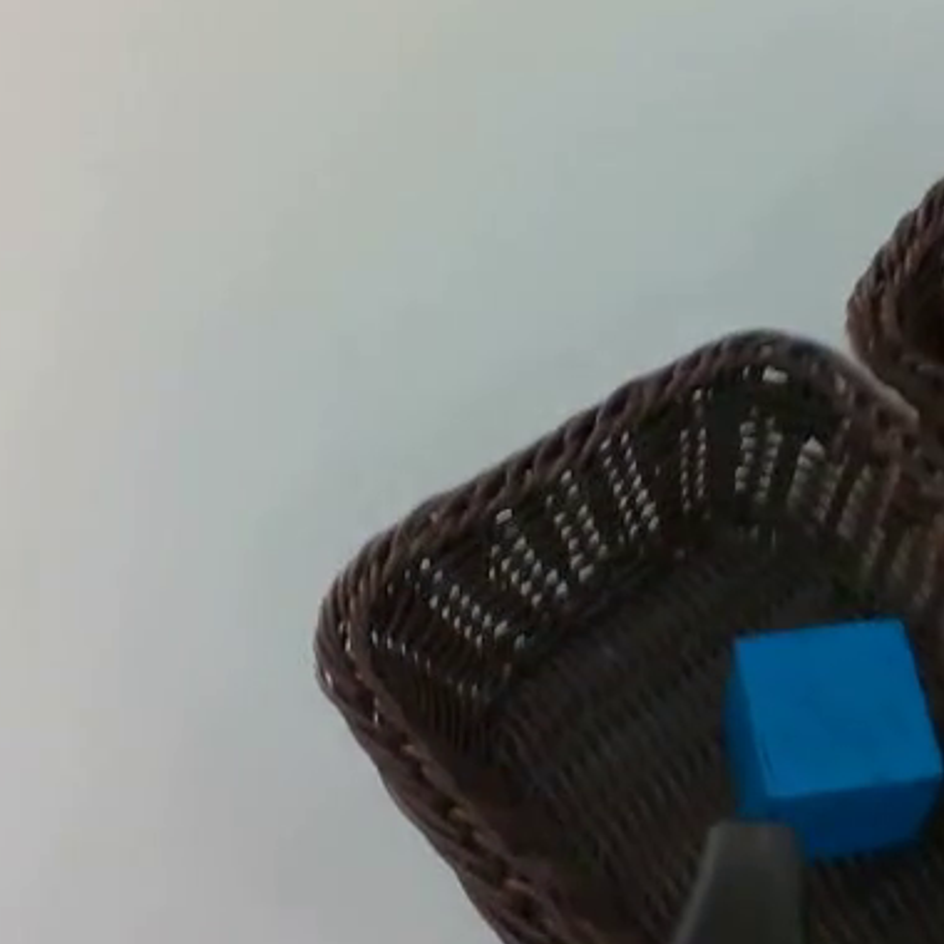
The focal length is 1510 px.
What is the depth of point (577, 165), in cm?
63.3
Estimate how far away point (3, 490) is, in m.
0.535
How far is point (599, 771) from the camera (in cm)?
45.8
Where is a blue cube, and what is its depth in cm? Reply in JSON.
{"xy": [833, 748], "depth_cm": 40.7}
